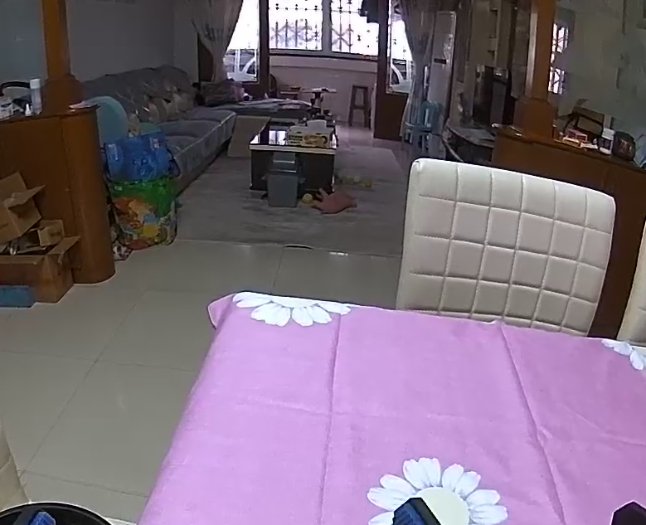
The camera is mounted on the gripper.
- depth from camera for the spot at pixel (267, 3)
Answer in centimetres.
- About 546.3 centimetres from the camera.
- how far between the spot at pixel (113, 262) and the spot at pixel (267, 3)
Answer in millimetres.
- It comes to 4373 millimetres.
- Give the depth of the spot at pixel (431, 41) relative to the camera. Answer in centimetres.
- Its depth is about 534.7 centimetres.
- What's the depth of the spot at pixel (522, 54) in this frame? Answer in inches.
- It's about 153.9 inches away.
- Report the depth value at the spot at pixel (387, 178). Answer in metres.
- Maybe 4.359 metres.
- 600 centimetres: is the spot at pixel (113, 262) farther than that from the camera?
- no
